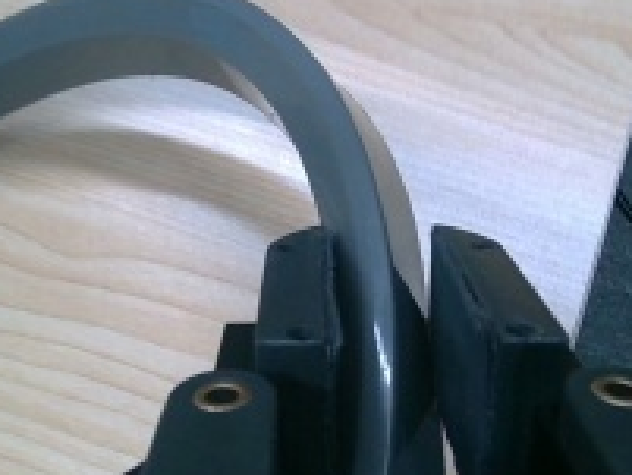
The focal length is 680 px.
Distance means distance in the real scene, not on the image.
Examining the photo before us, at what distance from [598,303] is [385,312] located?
799 millimetres

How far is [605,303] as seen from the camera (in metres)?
0.818

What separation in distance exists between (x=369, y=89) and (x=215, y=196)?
2.28 inches

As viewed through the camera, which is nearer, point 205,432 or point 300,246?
point 205,432

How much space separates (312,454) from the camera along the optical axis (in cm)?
7.8

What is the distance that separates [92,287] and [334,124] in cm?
10.8

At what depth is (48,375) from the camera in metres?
0.194

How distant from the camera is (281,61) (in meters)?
0.153

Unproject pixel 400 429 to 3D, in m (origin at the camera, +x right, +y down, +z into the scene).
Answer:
(0.011, 0.025, 0.090)

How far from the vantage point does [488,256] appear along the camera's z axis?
0.094 metres

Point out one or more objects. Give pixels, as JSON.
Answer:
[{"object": "grey ring", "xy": [48, 39]}]

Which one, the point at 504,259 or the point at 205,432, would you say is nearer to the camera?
the point at 205,432

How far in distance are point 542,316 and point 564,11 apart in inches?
6.36

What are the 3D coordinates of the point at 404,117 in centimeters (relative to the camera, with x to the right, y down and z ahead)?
(2.7, -3.6, 20.6)

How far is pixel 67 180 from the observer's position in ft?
0.728

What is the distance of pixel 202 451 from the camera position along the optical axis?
0.204ft

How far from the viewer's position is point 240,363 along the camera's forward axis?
0.277 feet

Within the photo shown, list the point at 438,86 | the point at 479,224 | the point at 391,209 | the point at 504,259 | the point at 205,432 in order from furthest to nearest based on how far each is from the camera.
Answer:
the point at 438,86
the point at 479,224
the point at 391,209
the point at 504,259
the point at 205,432
